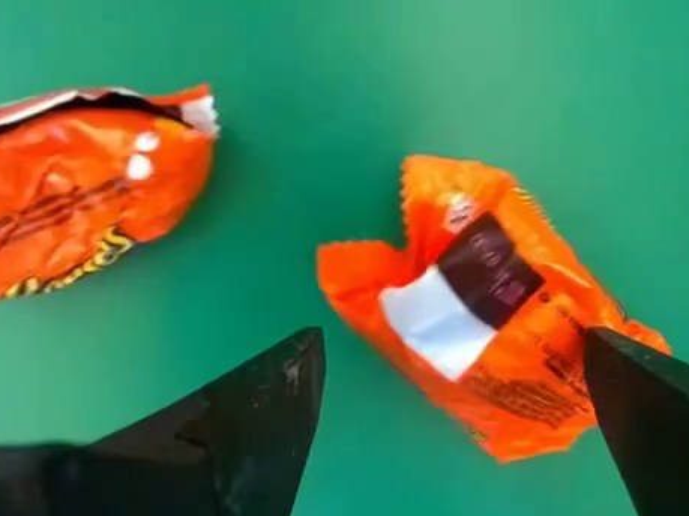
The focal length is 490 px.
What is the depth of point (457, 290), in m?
0.10
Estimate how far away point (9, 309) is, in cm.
11.2
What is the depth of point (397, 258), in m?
0.11
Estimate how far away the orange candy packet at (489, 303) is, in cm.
10.8
